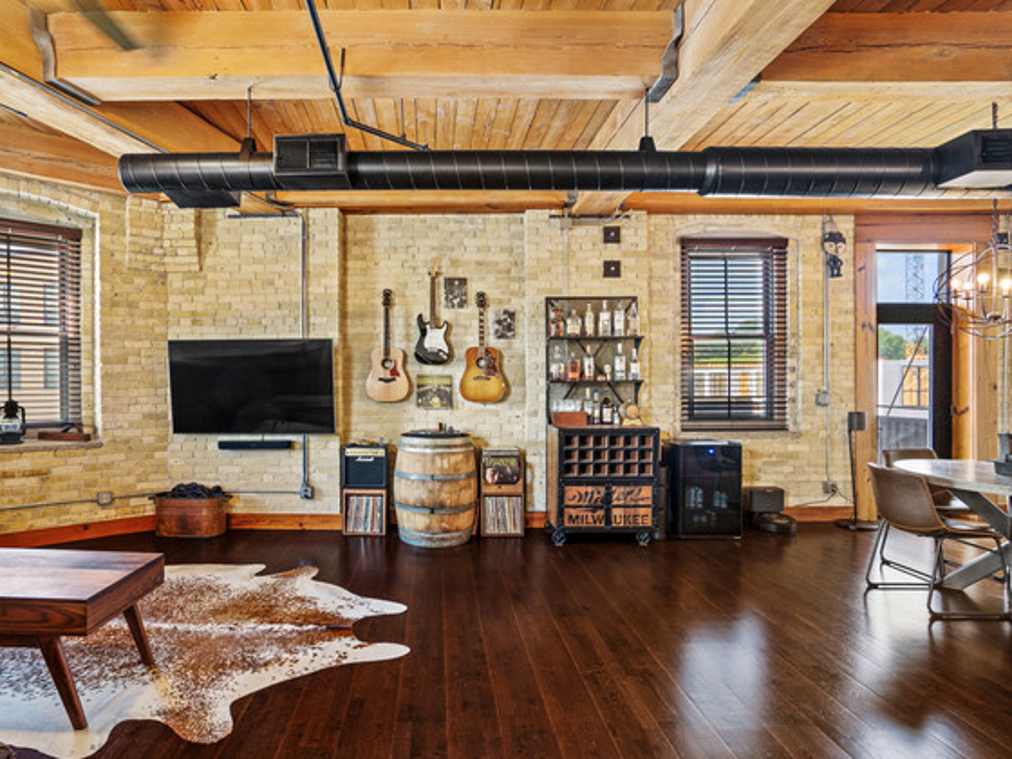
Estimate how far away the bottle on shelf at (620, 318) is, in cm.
543.8
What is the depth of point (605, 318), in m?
5.445
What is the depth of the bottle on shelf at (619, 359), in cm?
551.2
